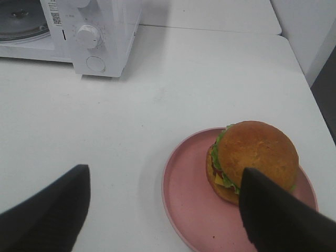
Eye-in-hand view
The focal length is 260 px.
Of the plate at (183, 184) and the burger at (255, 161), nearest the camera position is the burger.
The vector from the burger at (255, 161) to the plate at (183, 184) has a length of 116 mm.
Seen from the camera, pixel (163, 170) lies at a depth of 370 mm.
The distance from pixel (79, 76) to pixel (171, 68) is 196 mm.
